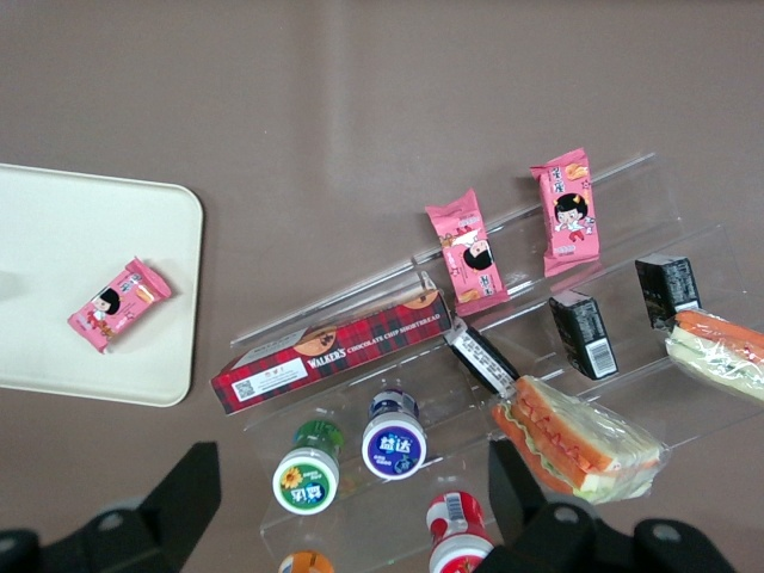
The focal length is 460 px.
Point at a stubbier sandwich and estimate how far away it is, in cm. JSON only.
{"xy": [584, 438], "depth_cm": 31.2}
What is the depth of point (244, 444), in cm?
56.8
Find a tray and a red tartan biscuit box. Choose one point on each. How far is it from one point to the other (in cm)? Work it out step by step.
Tray: pixel (72, 220), depth ≈ 53.8 cm
Red tartan biscuit box: pixel (332, 353), depth ≈ 43.9 cm
Offset across the image ≈ 35.0 cm
Depth offset = 53.8 − 43.9 = 9.9 cm
Total distance = √(offset across the image² + depth offset²) = √(35.0² + 9.9²) = 36.4 cm
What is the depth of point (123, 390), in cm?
56.1
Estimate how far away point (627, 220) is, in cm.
53.2
